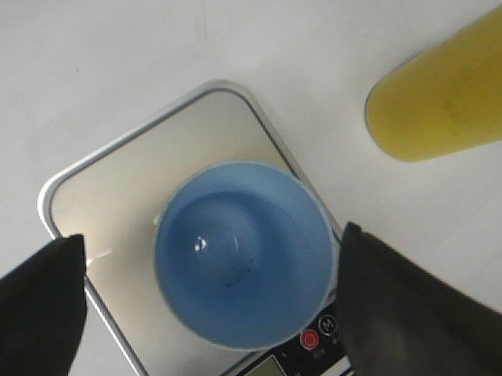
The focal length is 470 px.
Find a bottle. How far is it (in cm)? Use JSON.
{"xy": [450, 90], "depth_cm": 24.1}
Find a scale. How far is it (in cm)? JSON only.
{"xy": [118, 196], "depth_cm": 26.1}
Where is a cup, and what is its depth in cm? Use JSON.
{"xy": [246, 255], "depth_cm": 27.0}
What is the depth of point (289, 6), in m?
0.337
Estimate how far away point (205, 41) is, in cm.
32.3
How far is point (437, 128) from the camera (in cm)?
26.5
